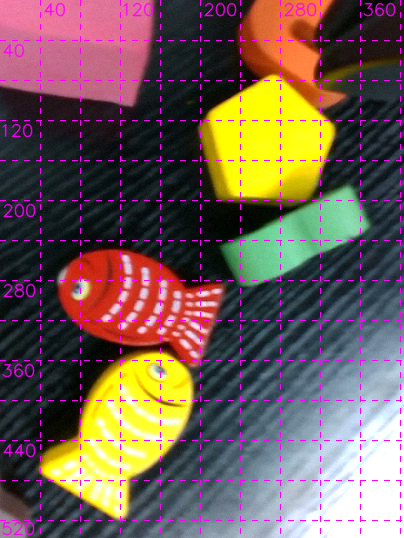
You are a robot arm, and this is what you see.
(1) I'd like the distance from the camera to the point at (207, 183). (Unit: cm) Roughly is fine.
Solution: Approximately 16 centimetres.
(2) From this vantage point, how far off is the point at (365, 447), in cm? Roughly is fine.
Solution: Approximately 16 centimetres.
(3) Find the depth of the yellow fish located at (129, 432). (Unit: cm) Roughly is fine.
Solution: Approximately 13 centimetres.
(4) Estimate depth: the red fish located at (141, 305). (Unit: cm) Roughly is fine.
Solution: Approximately 14 centimetres.
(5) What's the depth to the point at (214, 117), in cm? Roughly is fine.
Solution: Approximately 14 centimetres.
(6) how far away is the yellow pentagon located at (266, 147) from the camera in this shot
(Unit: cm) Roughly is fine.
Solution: Approximately 14 centimetres.
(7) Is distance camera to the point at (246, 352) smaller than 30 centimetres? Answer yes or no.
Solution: Yes.
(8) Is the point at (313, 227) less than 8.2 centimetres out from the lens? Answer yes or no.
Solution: No.
